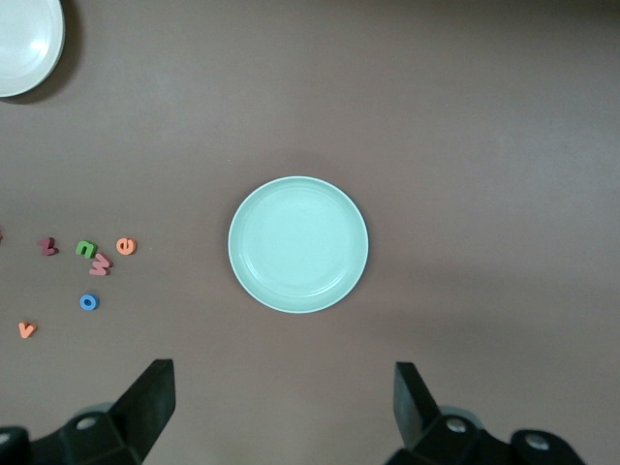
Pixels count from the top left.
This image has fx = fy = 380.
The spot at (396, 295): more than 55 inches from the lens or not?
no
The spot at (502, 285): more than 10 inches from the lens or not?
yes
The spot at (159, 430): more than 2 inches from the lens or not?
yes
